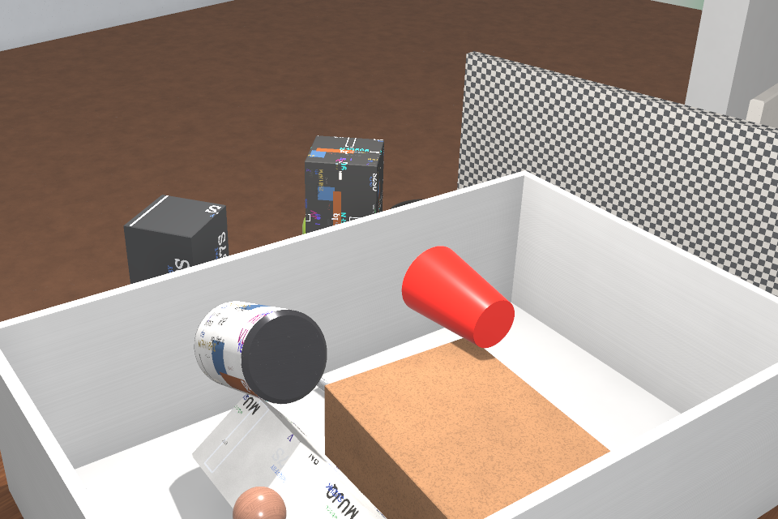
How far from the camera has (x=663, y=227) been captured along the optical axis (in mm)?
1338

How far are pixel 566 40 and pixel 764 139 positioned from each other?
141.08 inches

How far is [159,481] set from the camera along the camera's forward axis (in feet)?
2.802

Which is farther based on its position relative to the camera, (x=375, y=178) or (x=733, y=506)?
(x=375, y=178)

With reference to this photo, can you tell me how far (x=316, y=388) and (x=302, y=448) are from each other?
235mm

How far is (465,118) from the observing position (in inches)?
58.92

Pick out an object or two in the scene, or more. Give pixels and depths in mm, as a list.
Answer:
- can (262,350): 725 mm

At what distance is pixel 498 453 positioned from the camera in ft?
2.488

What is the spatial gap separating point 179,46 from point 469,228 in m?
3.611

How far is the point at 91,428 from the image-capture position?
0.857 metres

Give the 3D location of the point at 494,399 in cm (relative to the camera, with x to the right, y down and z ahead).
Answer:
(9.2, 12.1, 82.1)

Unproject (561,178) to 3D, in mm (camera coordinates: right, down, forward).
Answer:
(258, -121, 1420)

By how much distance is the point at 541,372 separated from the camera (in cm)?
101.7

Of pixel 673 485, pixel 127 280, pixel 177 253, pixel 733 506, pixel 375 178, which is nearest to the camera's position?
pixel 673 485

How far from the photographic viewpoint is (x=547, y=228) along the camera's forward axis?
3.456 feet

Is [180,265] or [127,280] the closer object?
[180,265]

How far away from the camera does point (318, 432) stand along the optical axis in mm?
919

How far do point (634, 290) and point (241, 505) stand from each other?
0.477 m
